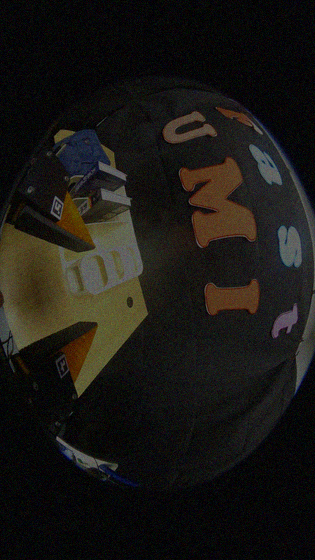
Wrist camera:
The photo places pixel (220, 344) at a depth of 60cm.
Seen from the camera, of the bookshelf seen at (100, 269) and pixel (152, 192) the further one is pixel (152, 192).
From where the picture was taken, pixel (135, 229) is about 69cm away.
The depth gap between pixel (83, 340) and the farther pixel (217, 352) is 51cm.
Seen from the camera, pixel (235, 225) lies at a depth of 42cm.
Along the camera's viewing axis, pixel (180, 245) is 58cm out.
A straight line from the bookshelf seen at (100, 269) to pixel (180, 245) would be 39cm long.
